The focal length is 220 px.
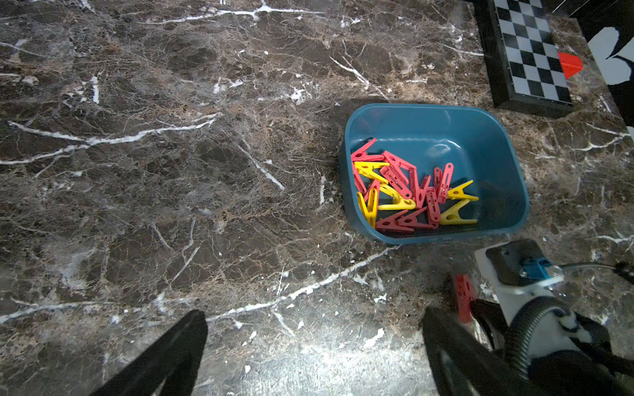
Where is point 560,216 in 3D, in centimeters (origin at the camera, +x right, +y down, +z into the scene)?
(42.5, 3.9, 37.7)

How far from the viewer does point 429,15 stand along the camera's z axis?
44.7 centimetres

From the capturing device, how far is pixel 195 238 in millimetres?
265

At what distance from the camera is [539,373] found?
0.596 ft

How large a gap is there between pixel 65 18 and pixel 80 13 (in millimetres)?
20

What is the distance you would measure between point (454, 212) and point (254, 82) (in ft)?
1.131

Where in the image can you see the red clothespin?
(464, 298)

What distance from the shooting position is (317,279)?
279 millimetres

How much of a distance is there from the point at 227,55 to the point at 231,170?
174 mm

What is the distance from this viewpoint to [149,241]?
0.255 metres

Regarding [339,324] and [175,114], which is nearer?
[339,324]

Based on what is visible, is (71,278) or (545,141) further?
(545,141)

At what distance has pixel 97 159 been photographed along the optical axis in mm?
267

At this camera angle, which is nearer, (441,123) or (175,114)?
(175,114)

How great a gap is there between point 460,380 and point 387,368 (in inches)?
9.25

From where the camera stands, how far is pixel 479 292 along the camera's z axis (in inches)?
12.36

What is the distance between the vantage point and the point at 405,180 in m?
0.323

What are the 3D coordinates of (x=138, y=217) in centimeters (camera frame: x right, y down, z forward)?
(-20.2, 2.8, 25.9)
